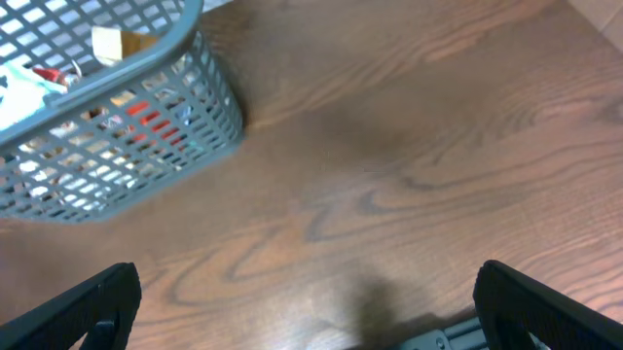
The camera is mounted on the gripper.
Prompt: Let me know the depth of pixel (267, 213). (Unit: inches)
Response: 20.1 in

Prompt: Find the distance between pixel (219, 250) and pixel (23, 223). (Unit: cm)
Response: 40.5 cm

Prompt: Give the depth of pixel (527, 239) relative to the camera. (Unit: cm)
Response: 42.9 cm

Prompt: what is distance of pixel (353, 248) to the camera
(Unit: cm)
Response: 46.7 cm

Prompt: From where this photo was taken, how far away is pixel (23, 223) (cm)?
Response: 58.9 cm

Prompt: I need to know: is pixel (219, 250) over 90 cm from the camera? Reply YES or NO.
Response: NO

